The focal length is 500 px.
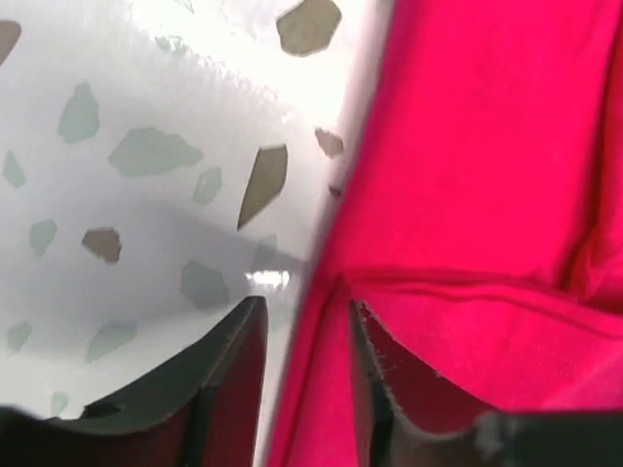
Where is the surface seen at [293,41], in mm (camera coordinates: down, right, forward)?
(-51, -5, 132)

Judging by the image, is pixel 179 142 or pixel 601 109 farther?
pixel 601 109

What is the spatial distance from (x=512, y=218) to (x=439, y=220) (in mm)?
37

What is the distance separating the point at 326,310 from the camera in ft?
0.551

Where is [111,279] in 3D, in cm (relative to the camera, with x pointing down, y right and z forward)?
(1.2, -5.4, 13.7)

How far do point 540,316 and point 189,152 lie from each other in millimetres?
169

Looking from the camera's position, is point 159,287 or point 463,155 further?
point 463,155

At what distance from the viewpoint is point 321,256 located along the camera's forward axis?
16.2cm

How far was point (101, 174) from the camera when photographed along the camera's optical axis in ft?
0.413

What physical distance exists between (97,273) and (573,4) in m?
0.173

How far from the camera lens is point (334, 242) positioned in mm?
160

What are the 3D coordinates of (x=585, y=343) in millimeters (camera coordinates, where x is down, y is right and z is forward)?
(54, 133, 236)

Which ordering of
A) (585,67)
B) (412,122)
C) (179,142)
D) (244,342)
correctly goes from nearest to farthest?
(244,342) < (179,142) < (412,122) < (585,67)

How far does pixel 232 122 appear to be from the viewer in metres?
0.134

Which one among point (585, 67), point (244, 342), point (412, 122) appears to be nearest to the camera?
point (244, 342)

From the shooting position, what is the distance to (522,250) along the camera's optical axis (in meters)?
0.200

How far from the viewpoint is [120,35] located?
0.379 feet

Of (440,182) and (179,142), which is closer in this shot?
(179,142)

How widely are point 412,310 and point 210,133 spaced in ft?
0.327

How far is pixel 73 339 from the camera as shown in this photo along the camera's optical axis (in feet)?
0.459

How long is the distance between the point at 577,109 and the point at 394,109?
0.276ft

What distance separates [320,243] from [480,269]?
73 mm

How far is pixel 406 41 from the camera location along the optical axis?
0.142m
